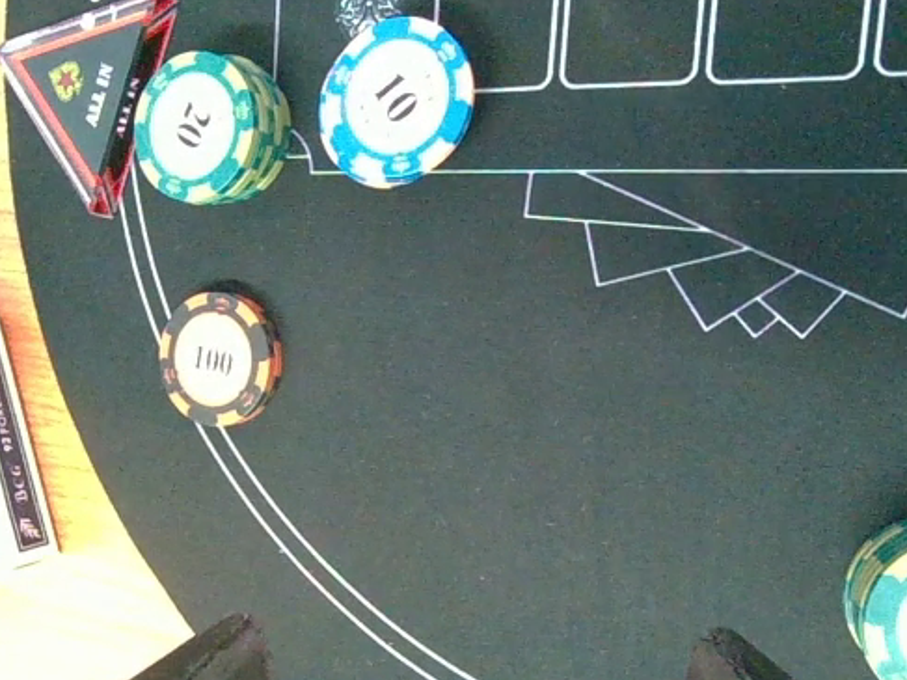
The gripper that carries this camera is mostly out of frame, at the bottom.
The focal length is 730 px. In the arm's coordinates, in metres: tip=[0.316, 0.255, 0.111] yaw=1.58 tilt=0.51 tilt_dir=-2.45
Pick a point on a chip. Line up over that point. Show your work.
Chip: at (397, 90)
Going straight down, the gripper lands at: (614, 517)
Error right in the image ≈ -0.053 m
Error up in the image ≈ 0.107 m
Image right, in the arm's axes = (cos(yaw), sin(yaw)) = (cos(1.58), sin(1.58)) = (-0.009, 1.000)
Image up, in the arm's axes = (-sin(yaw), cos(yaw)) = (-1.000, -0.009)
Move = error right × image right + error up × image up = -0.053 × (-0.009, 1.000) + 0.107 × (-1.000, -0.009) = (-0.107, -0.054) m
Target = tip + move = (0.316, 0.255) + (-0.107, -0.054) = (0.209, 0.201) m
Distance to move = √((-0.107)² + (-0.054)²) = 0.120 m
Already lined up (within 0.02 m)? 0.120 ≥ 0.02, so no
